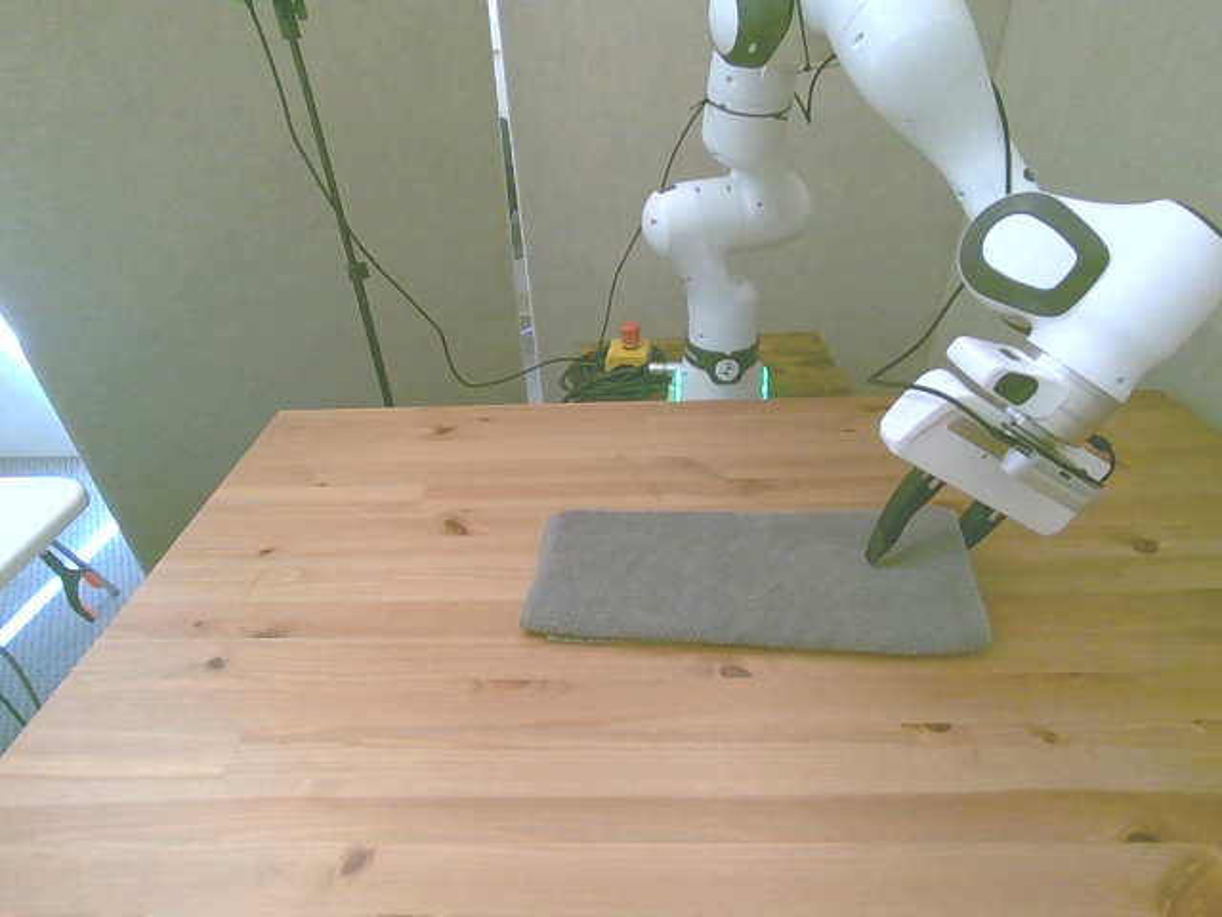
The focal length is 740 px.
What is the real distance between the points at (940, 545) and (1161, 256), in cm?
28.2
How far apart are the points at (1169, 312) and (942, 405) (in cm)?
16.0
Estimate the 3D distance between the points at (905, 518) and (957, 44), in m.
0.404
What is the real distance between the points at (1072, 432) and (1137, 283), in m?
0.114
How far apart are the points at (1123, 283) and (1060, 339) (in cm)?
5.3
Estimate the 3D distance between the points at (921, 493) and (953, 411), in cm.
8.2
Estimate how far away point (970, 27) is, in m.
0.627
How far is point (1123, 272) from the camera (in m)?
0.533
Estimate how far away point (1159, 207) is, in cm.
53.0
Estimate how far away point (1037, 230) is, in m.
0.558
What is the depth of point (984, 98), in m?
0.664
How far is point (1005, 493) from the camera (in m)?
0.622
